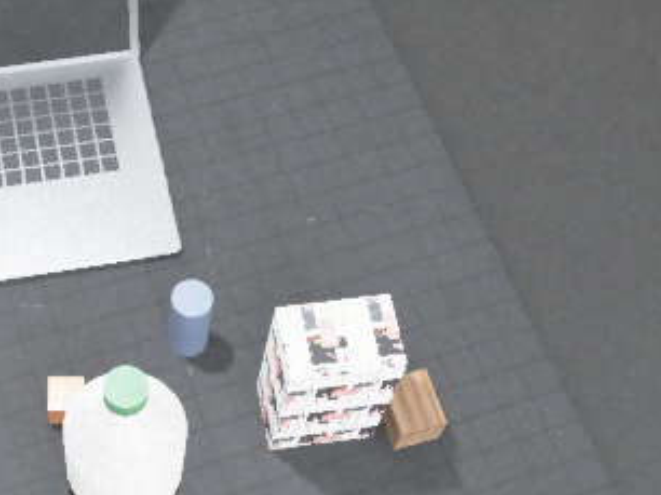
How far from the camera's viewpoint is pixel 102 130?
1.283m

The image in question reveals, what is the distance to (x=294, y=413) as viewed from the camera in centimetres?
109.1

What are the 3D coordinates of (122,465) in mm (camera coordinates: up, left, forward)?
(-149, 142, 877)

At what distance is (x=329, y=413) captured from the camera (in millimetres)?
1108

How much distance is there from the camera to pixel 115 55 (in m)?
1.325

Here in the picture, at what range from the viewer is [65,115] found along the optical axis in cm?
128.5

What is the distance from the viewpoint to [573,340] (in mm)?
2294

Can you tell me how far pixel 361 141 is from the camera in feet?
4.383

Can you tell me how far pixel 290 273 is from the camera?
4.107 ft

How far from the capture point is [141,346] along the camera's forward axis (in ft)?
3.912
